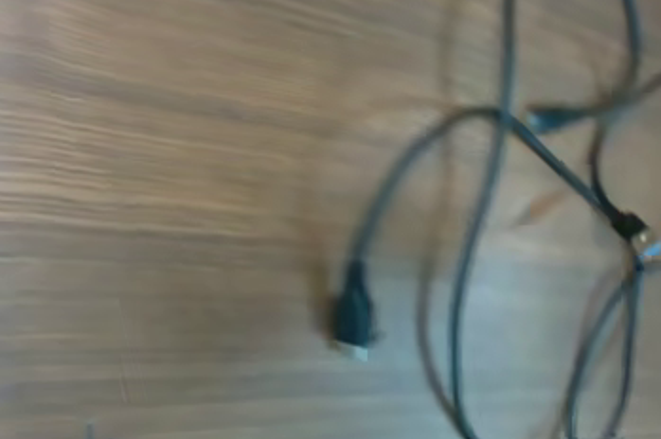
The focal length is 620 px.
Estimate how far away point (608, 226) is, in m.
0.421
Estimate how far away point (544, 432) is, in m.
0.409
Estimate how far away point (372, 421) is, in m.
0.337
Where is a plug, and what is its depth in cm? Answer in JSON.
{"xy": [355, 311], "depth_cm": 31.8}
